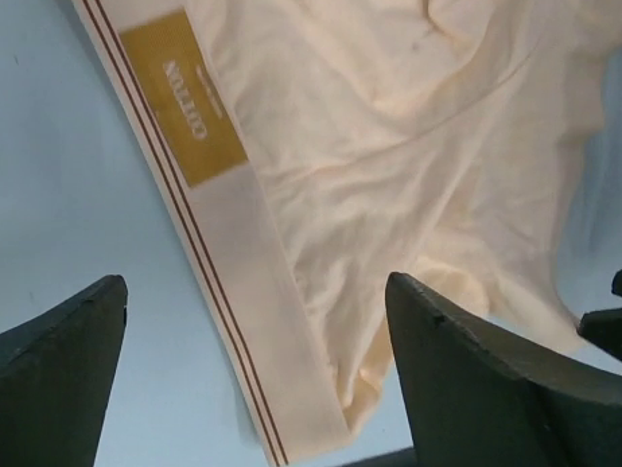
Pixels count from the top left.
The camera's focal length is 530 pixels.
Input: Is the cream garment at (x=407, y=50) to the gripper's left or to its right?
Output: Right.
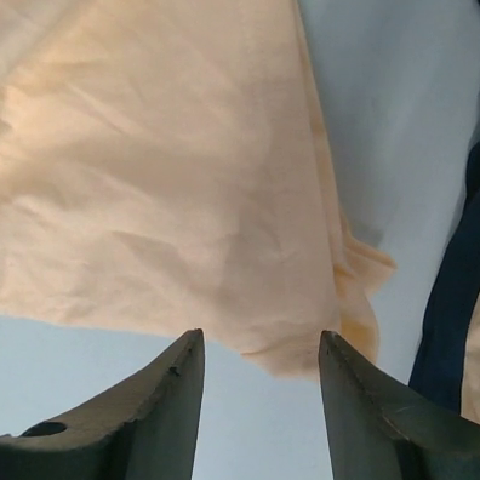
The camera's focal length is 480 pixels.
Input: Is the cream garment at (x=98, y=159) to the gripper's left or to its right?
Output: Left.
